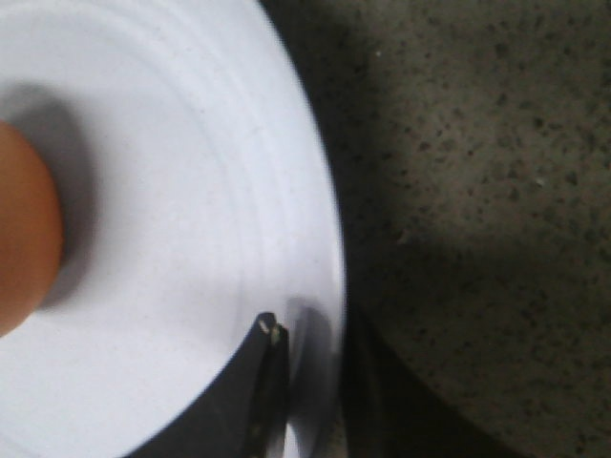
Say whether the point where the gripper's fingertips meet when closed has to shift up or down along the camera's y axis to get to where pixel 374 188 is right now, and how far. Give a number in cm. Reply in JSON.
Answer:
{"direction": "up", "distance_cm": 4.0}

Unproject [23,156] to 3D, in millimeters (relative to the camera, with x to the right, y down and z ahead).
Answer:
(-80, -18, 137)

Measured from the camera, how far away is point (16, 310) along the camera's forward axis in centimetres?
13.4

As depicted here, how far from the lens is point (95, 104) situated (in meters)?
0.143

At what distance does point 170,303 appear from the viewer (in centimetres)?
14.4

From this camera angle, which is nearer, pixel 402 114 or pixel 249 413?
pixel 249 413

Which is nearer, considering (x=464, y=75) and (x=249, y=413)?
(x=249, y=413)

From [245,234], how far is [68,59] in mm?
77

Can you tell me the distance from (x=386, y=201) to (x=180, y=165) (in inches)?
2.35

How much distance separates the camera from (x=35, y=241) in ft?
0.439

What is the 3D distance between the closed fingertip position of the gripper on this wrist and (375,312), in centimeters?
2.2

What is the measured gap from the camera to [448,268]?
122 mm

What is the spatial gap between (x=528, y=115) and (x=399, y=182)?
1.32 inches

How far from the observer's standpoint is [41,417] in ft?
0.558

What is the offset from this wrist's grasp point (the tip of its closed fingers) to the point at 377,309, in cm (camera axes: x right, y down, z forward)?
(1.8, -0.7, 1.3)

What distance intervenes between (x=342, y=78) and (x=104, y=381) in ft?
0.406

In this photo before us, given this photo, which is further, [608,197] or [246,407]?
[608,197]

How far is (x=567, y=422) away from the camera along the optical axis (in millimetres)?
116

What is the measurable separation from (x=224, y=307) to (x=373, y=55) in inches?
3.20

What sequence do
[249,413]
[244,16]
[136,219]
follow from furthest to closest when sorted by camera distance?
1. [136,219]
2. [244,16]
3. [249,413]

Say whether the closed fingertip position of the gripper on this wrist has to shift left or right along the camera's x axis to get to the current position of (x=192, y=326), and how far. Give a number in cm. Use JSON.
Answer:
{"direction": "left", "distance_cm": 3.6}

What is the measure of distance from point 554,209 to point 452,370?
1.90 inches

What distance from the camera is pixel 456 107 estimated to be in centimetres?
11.7

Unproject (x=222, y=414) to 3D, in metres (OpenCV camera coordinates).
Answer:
(-0.012, 0.030, 0.072)

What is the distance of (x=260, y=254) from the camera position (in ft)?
0.422

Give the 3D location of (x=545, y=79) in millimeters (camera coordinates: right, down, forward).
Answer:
(56, -32, 110)

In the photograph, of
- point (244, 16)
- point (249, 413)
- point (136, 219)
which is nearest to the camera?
point (249, 413)
